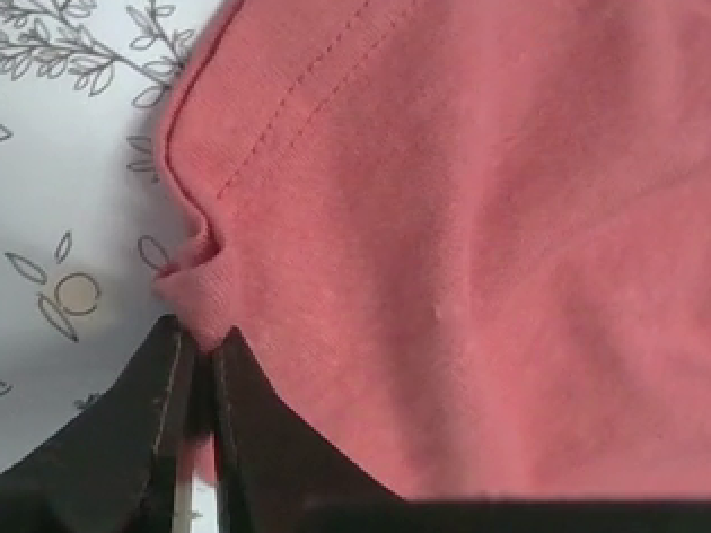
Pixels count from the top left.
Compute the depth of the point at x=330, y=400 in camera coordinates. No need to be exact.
17 centimeters
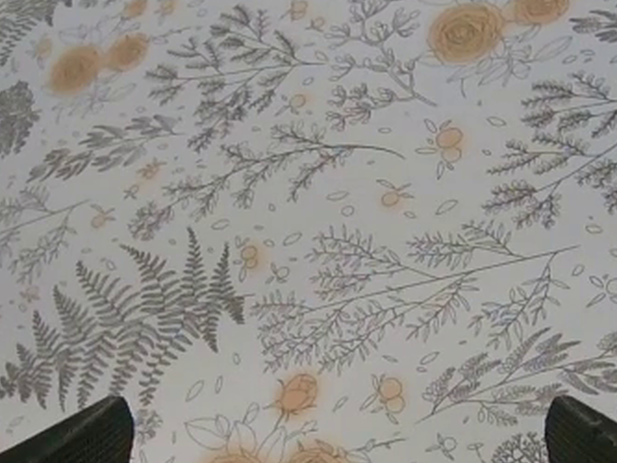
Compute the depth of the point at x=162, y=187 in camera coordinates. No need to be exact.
43 centimeters
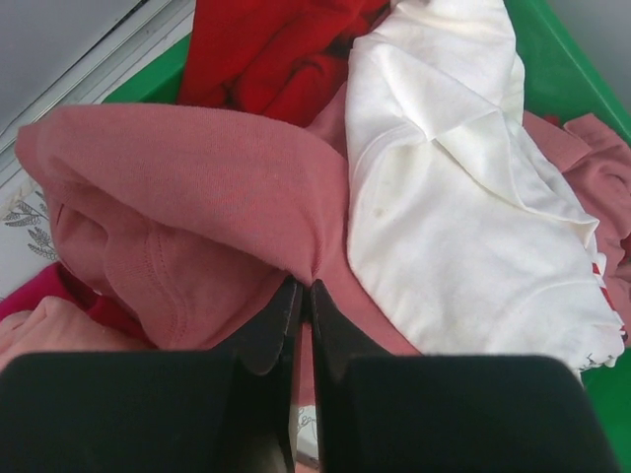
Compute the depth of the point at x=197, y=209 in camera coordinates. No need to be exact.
13 centimeters
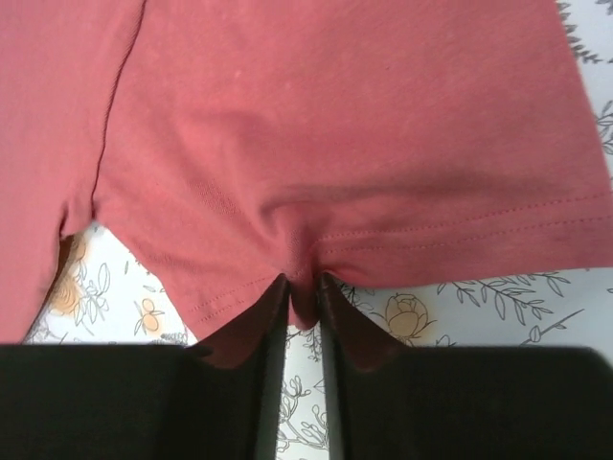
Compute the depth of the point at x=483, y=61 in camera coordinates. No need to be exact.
10 centimeters
